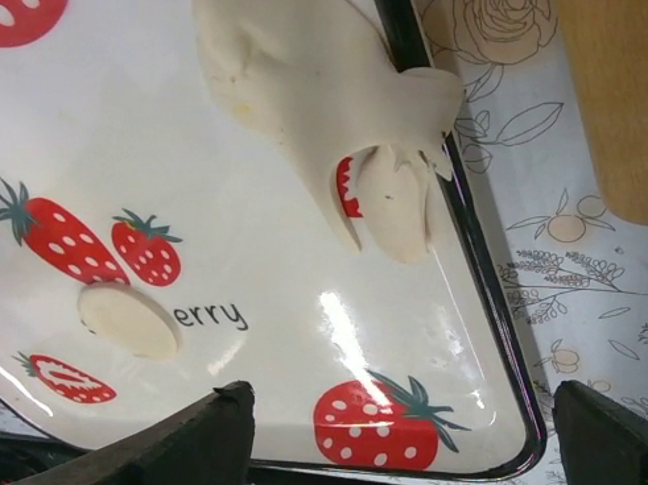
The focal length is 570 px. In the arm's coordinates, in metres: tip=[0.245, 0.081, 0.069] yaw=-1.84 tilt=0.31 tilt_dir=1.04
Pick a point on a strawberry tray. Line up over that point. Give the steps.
Strawberry tray: at (65, 200)
Spot straight below the gripper: (458, 249)
Offset right in the image ≈ -0.166 m
Offset up in the image ≈ -0.011 m (measured parallel to the ground, though from here the point appears above the landing spot)
Image right, in the arm's axes = (cos(yaw), sin(yaw)) = (cos(-1.84), sin(-1.84)) = (-0.266, -0.964)
Image up, in the arm's axes = (-sin(yaw), cos(yaw)) = (0.964, -0.266)
Move = offset right · image right + offset up · image up = -0.166 · (-0.266, -0.964) + (-0.011) · (0.964, -0.266) = (0.034, 0.163) m
Target = tip + move = (0.245, 0.081) + (0.034, 0.163) = (0.279, 0.244) m
Distance to move = √(0.034² + 0.163²) = 0.167 m
Lined up to begin with (within 0.02 m)? 0.167 ≥ 0.02, so no
